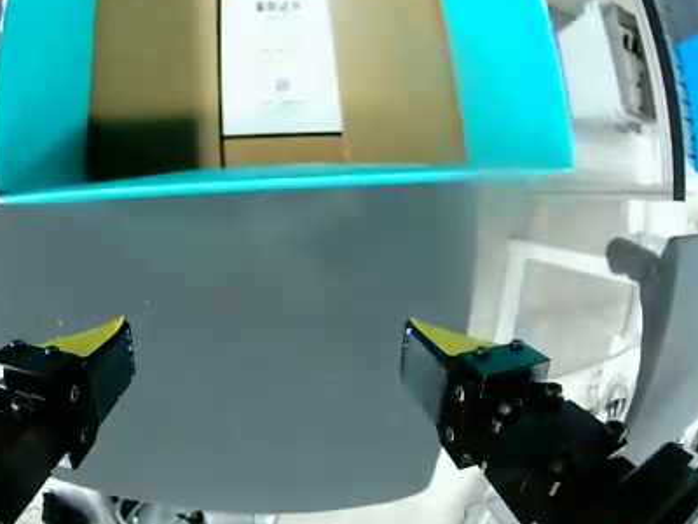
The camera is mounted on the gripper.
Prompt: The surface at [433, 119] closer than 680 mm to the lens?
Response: Yep.

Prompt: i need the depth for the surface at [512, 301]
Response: 431 mm.

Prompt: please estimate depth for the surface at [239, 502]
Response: 399 mm.

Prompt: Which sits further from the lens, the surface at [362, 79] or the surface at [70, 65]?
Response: The surface at [362, 79].

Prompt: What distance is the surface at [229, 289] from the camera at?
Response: 343 mm.

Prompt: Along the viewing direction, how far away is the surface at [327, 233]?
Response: 354 mm.

